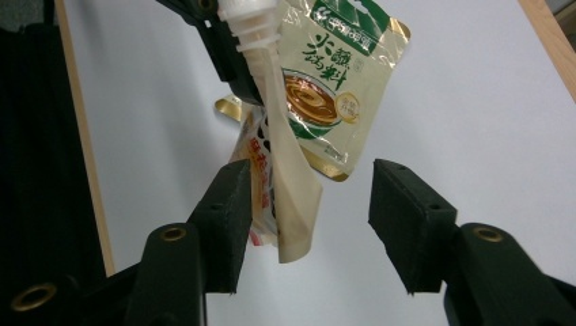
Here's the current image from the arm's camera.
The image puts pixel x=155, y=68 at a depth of 24cm.
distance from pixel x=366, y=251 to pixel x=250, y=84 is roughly 18cm
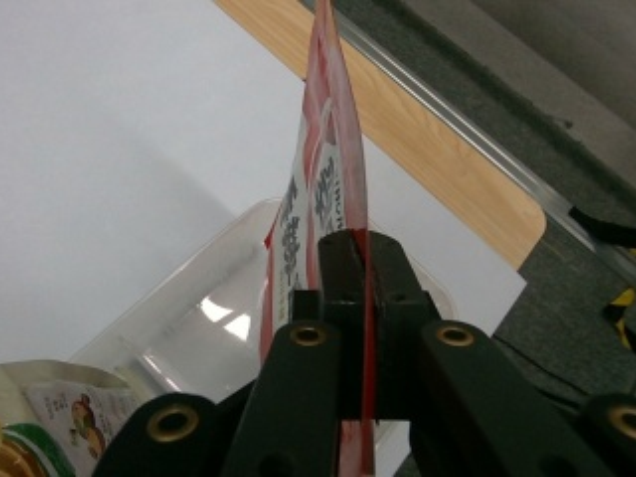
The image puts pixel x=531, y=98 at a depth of 129cm.
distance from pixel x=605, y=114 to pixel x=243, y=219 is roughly 146cm
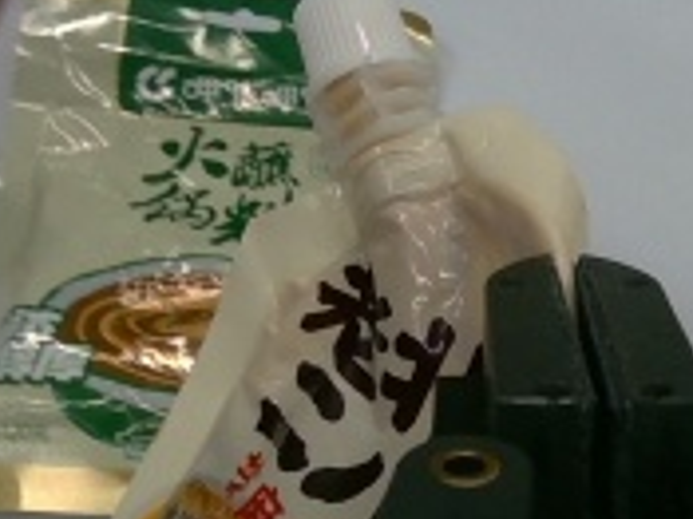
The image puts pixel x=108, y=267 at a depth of 23cm.
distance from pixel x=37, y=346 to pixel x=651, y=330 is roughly 16cm
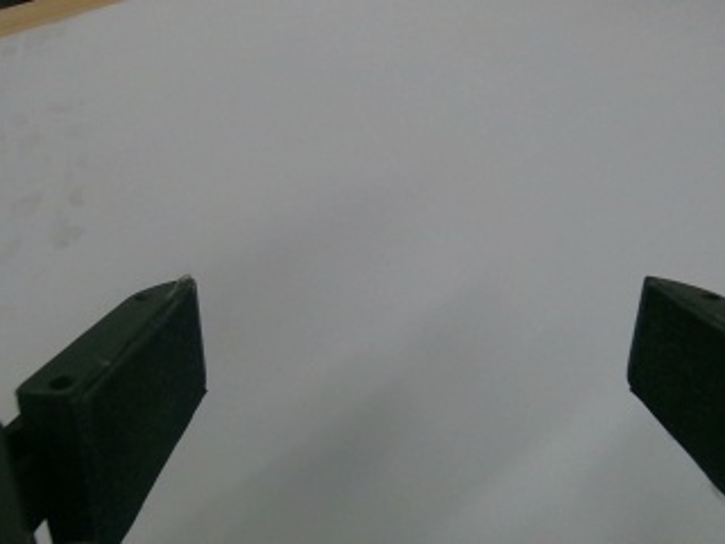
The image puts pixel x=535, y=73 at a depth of 26cm.
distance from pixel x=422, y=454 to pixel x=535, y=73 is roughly 21cm
